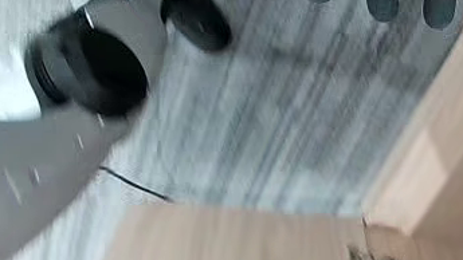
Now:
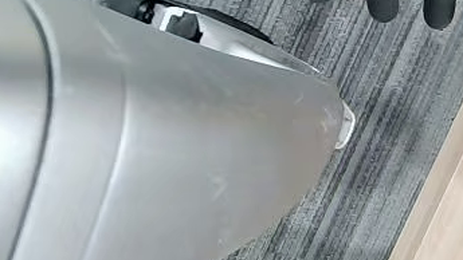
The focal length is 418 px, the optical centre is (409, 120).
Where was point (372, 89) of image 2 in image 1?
out of view
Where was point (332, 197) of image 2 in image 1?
out of view
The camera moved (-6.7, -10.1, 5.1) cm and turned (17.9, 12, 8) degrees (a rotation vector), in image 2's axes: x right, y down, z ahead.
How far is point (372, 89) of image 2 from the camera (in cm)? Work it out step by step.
Same point in image 1: out of view, so can't triangulate
Depth by eye: about 57.9 cm
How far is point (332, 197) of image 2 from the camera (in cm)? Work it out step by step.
Same point in image 1: out of view, so can't triangulate
Depth by eye: about 59.2 cm
